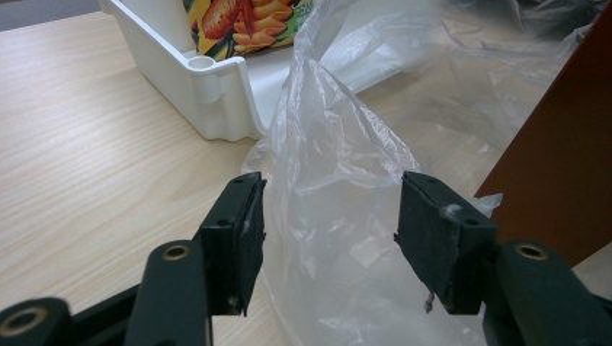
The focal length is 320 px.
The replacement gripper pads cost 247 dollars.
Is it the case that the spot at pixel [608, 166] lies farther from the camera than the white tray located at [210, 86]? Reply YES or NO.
NO
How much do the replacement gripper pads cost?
247 dollars
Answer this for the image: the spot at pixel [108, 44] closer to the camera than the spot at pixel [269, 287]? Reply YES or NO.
NO
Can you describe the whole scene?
Two dark gripper jaws are open around a crumpled, see-through plastic bag on a light wood-grain surface. Behind it is a white plastic tray holding a colorful package, with more clear plastic nearby. A reddish-brown panel stands at the right side.
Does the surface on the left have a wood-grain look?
Yes, it has a light wood-grain look.
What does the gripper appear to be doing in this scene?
It seems to be reaching for or handling a clear plastic bag on the table.
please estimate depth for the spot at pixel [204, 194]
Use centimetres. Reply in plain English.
22.9 cm.
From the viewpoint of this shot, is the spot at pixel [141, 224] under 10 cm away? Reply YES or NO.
NO
